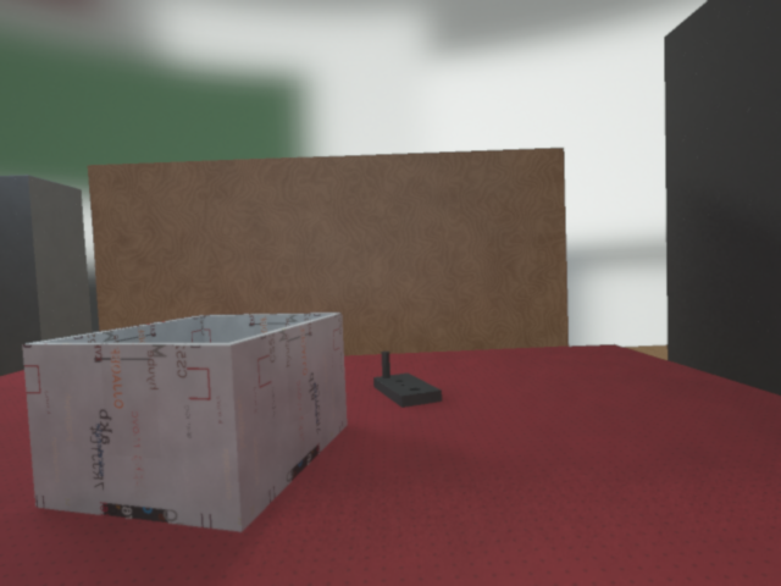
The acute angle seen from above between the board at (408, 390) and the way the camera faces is 20 degrees.
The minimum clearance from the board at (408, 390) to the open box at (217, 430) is 75 mm.
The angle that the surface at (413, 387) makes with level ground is 1 degree.
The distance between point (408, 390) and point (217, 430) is 281 mm.
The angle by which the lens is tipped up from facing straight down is 87 degrees.
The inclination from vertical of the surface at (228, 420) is 0 degrees.
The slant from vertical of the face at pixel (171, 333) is 0 degrees.
